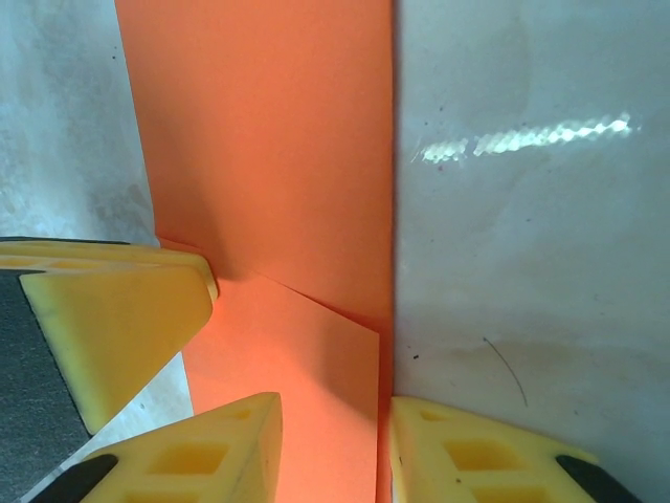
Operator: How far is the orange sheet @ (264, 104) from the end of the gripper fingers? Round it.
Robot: ~7 centimetres
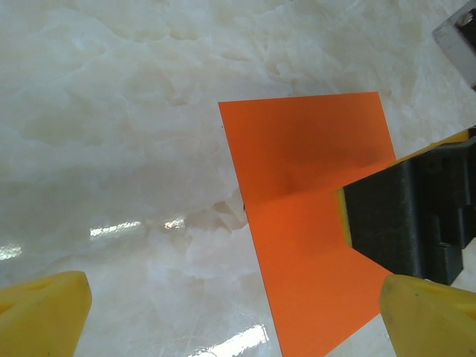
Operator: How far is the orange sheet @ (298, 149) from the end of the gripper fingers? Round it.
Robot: ~15 centimetres
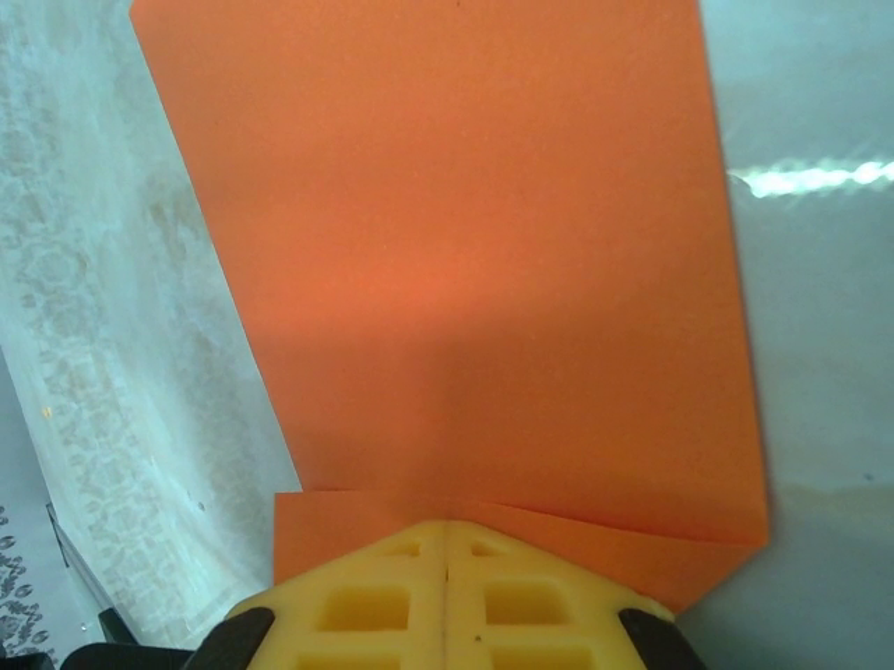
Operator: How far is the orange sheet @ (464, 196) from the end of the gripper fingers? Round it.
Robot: ~6 centimetres
